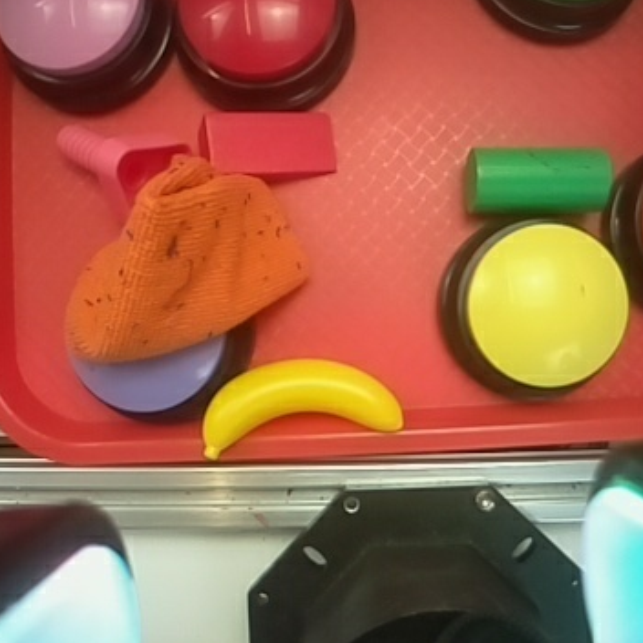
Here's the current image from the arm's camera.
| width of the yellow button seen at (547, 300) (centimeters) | 7.2 |
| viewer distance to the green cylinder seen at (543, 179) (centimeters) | 26.1 |
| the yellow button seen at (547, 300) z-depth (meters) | 0.251 |
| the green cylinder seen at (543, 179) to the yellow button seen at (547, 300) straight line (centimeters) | 5.4 |
